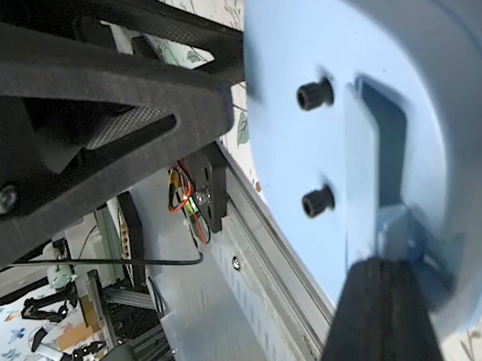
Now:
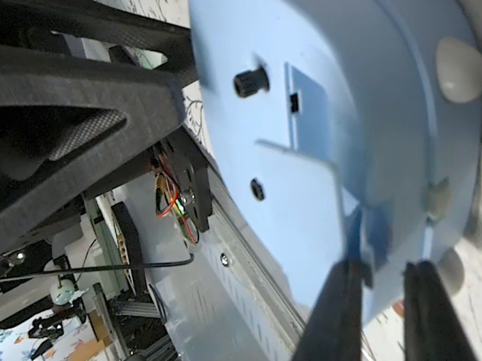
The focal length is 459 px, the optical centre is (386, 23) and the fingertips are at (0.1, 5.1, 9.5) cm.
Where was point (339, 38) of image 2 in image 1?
[424, 59]
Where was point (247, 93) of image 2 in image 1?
[310, 106]
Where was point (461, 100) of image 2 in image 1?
out of view
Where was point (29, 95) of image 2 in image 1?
[85, 90]
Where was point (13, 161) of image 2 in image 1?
[51, 150]
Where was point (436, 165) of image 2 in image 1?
out of view
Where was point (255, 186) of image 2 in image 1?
[307, 202]
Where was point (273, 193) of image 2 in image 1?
[328, 211]
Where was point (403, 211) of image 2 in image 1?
[472, 246]
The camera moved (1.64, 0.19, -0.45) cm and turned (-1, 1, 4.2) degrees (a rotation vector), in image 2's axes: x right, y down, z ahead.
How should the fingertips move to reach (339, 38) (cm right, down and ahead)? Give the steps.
Match in image 1: (424, 59)
Lens distortion: small
Without the rotation = (424, 59) rotated by (1, -1, -4.2) degrees = (418, 48)
Parallax in x = 418 − 339 = 79 px
Pixels from centre = 418 − 386 = 32 px
Depth = (focal length × move right − pixels from centre × move ahead) ÷ parallax = (459 × 1.64 − 32 × (-0.45)) ÷ 79 = (752.76 − (-14.4)) ÷ 79 = 767.16 ÷ 79 = 9.7 cm
Right of the camera = (x − centre x) × depth ÷ focal length = (339 − 386) × 9.7 ÷ 459 = -1.0 cm
Down from the camera = (y − centre y) × depth ÷ focal length = (38 − 23) × 9.7 ÷ 459 = 0.3 cm
Offset = (right, down, depth) − fingertips = (-1.0, 0.3, 9.7) − (0.1, 5.1, 9.5) = (-1.1, -4.8, 0.2) cm
Would closing now pinch that exact spot? no
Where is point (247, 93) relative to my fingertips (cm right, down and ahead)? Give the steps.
Match in image 1: (310, 106)
Lens distortion: small
Without the rotation = (310, 106) rotated by (1, -1, -4.2) degrees = (308, 104)
Parallax in x = 308 − 247 = 61 px
Pixels from centre = 308 − 386 = -78 px
Depth = (focal length × move right − pixels from centre × move ahead) ÷ parallax = (459 × 1.64 − (-78) × (-0.45)) ÷ 61 = (752.76 − 35.1) ÷ 61 = 717.66 ÷ 61 = 11.8 cm
Right of the camera = (x − centre x) × depth ÷ focal length = (247 − 386) × 11.8 ÷ 459 = -3.6 cm
Down from the camera = (y − centre y) × depth ÷ focal length = (93 − 23) × 11.8 ÷ 459 = 1.8 cm
Offset = (right, down, depth) − fingertips = (-3.6, 1.8, 11.8) − (0.1, 5.1, 9.5) = (-3.7, -3.3, 2.3) cm
Would closing now pinch that exact spot? no
